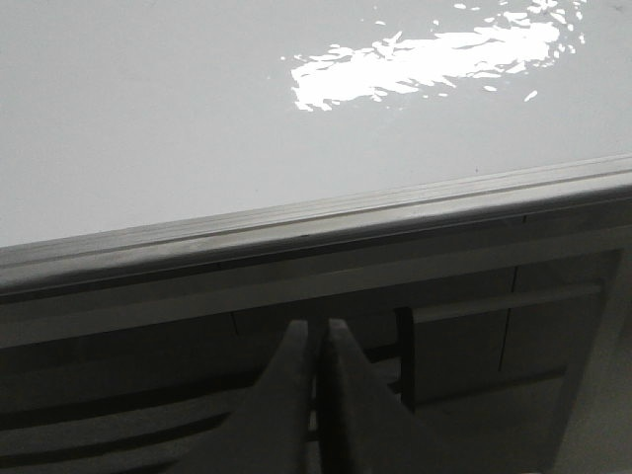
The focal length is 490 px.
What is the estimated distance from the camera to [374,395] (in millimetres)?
81

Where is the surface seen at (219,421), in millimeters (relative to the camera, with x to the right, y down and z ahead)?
(-74, 155, 374)

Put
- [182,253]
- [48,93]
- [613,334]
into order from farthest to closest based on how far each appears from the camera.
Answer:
[613,334] → [48,93] → [182,253]

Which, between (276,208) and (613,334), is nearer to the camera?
(276,208)

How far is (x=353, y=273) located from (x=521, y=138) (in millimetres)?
113

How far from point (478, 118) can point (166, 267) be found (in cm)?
17.5

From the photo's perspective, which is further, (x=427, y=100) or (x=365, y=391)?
(x=427, y=100)

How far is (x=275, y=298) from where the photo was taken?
11.01 inches

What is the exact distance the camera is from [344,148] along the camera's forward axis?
250mm

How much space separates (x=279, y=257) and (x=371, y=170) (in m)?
0.064

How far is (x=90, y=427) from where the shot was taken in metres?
0.355

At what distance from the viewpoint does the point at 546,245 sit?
0.921 feet

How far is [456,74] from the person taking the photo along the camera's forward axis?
0.258 m

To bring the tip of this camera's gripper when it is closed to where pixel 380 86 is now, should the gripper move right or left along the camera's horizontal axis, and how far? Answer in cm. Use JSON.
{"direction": "right", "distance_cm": 3.4}

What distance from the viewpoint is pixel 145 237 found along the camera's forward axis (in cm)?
23.6

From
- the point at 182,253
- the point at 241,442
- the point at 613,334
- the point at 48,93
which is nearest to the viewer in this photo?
the point at 241,442

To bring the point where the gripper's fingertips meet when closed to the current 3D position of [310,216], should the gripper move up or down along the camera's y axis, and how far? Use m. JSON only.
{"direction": "up", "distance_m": 0.033}

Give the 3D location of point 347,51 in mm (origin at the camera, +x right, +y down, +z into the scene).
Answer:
(16, -88, 260)

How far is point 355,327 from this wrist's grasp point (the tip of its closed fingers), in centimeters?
23.3

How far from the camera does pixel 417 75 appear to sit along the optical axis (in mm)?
258

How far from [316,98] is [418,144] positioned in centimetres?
5.8

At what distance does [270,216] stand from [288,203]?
1.2 cm

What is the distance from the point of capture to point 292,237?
0.770 ft

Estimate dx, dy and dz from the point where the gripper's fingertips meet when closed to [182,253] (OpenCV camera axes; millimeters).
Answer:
(-64, -16, 116)

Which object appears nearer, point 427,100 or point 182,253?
point 182,253

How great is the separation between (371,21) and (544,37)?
0.093 m

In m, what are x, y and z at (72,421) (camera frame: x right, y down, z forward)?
(-0.174, 0.145, 0.350)
